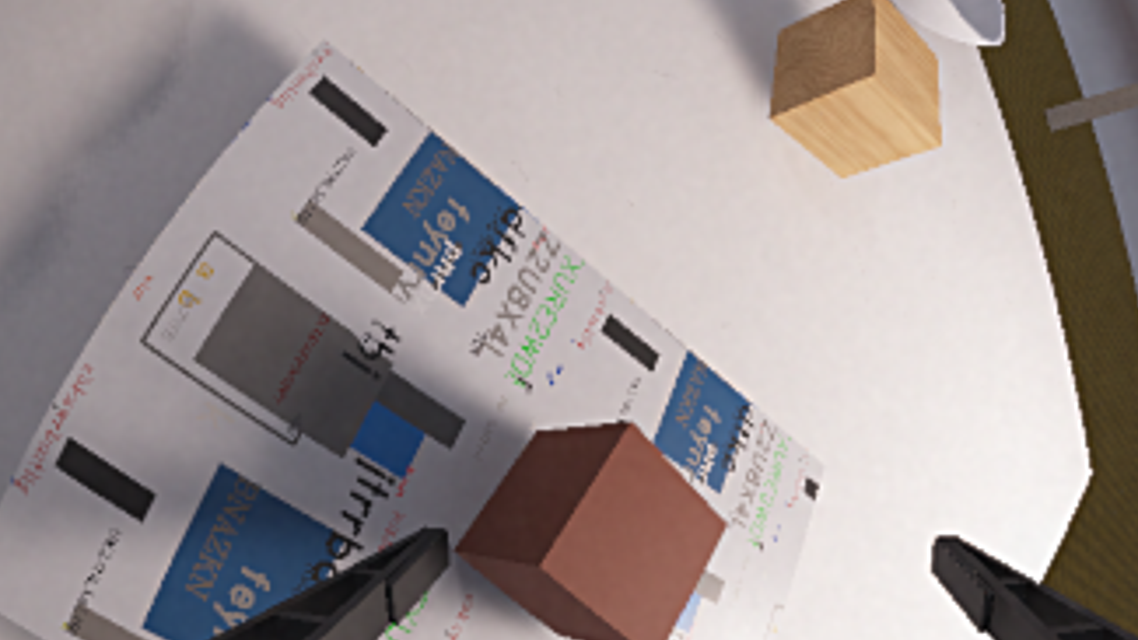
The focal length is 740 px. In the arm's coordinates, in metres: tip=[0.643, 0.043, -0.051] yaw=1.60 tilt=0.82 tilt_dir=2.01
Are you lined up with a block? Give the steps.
Block: at (856, 85)
Where the gripper would land, going straight down: (652, 554)
Offset right in the picture: about 0.114 m
Offset up in the picture: about 0.174 m
Picture right, in the arm's axes = (cos(yaw), sin(yaw)) = (cos(1.60), sin(1.60)) = (-0.029, 1.000)
Picture up, in the arm's axes = (-sin(yaw), cos(yaw)) = (-1.000, -0.029)
Move = offset right * picture right + offset up * picture up = 0.114 * (-0.029, 1.000) + 0.174 * (-1.000, -0.029) = (-0.177, 0.109) m
Target = tip + move = (0.643, 0.043) + (-0.177, 0.109) = (0.466, 0.152) m
Distance to move = sqrt((-0.177)^2 + 0.109^2) = 0.208 m
Lined up (within 0.02 m)? 0.208 >= 0.02, so no
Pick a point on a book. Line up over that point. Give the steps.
Book: at (379, 414)
Where the gripper would land, going straight down: (652, 554)
Offset right in the picture: about -0.049 m
Offset up in the picture: about 0.028 m
Picture right, in the arm's axes = (cos(yaw), sin(yaw)) = (cos(1.60), sin(1.60)) = (-0.029, 1.000)
Picture up, in the arm's axes = (-sin(yaw), cos(yaw)) = (-1.000, -0.029)
Move = offset right * picture right + offset up * picture up = -0.049 * (-0.029, 1.000) + 0.028 * (-1.000, -0.029) = (-0.027, -0.050) m
Target = tip + move = (0.643, 0.043) + (-0.027, -0.050) = (0.616, -0.007) m
Distance to move = sqrt((-0.027)^2 + (-0.050)^2) = 0.057 m
Already lined up (within 0.02 m)? 0.057 >= 0.02, so no
